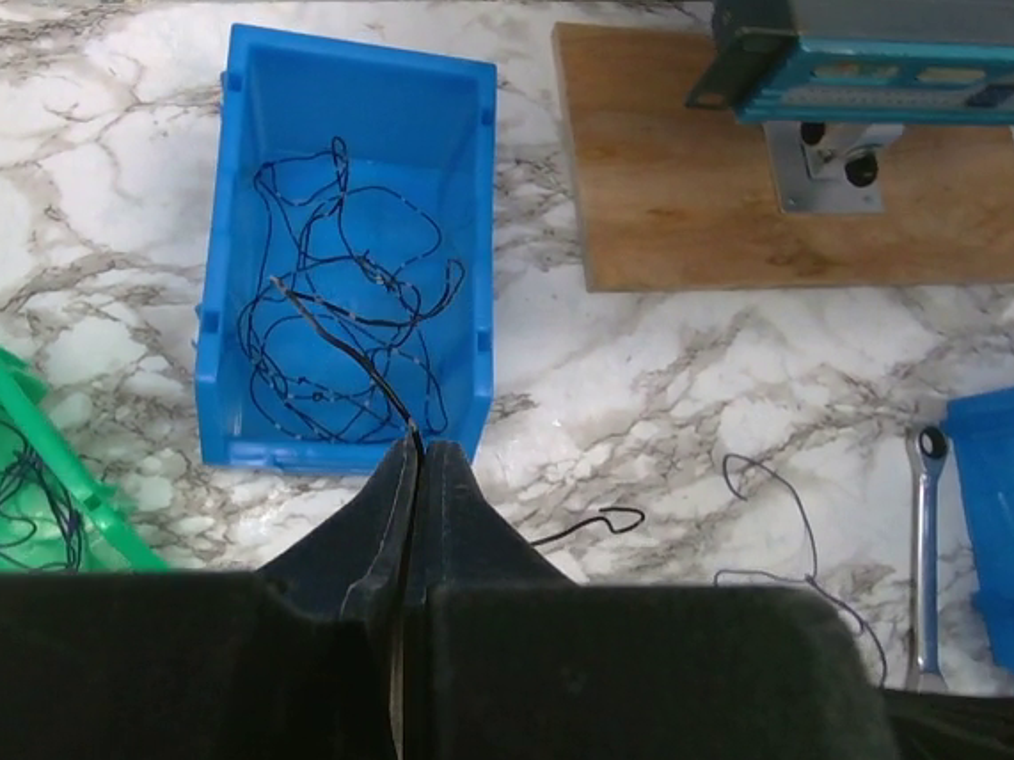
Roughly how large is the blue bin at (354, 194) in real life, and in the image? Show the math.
Real size ≈ 24.4 cm
Edges: (338, 472), (364, 45)
Size in pixels = √((364 − 338)² + (472 − 45)²) = 428 px
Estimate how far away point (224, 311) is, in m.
0.353
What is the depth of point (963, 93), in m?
0.253
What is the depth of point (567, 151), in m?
0.538
